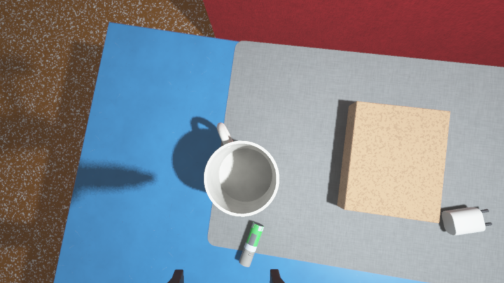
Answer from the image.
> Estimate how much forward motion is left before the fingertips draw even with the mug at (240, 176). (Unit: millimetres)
242 mm
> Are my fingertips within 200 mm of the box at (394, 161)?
No
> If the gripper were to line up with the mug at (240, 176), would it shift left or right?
Right
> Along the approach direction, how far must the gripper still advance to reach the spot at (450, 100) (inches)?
9.6 in
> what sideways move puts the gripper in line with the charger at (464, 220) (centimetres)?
Right: 32.8 cm
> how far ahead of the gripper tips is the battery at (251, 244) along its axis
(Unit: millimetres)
206 mm
